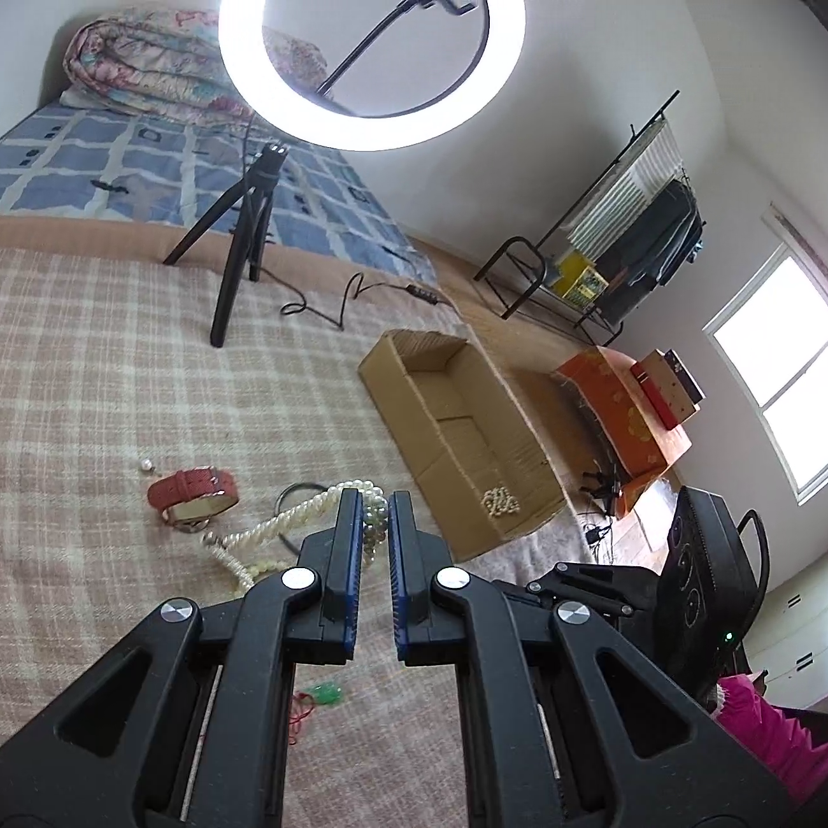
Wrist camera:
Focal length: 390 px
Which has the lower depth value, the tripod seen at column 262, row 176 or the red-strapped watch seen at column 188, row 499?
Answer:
red-strapped watch
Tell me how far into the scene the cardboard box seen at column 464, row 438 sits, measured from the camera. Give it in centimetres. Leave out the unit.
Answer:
49.4
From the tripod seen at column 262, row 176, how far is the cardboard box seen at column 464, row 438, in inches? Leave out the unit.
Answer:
15.1
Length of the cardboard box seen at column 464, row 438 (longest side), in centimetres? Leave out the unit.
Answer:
27.9
